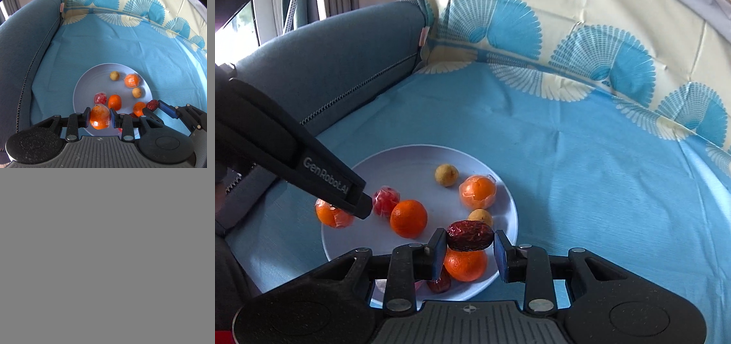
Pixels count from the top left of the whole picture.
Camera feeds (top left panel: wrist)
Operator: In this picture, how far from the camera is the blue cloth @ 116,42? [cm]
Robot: 33.0
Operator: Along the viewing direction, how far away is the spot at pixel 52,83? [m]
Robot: 0.238
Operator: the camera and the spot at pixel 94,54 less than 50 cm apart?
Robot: yes
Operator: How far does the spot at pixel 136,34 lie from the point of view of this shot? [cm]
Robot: 36.8
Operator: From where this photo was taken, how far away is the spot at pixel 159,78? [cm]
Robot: 28.7
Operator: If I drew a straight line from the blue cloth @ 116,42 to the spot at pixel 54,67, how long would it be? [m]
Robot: 0.234
